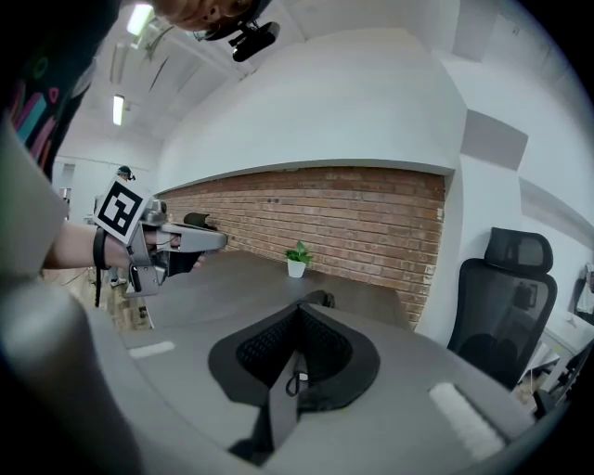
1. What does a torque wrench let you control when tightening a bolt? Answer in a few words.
How much turning force is applied
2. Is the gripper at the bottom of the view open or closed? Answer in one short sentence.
I can't tell for sure whether the gripper is open or closed from this view.
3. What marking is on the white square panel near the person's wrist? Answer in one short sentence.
It has a black and white square marker pattern, like a fiducial tag.
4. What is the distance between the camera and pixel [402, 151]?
0.522 meters
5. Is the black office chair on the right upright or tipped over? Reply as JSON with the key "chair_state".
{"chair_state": "upright"}
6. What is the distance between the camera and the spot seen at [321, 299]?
0.420 meters
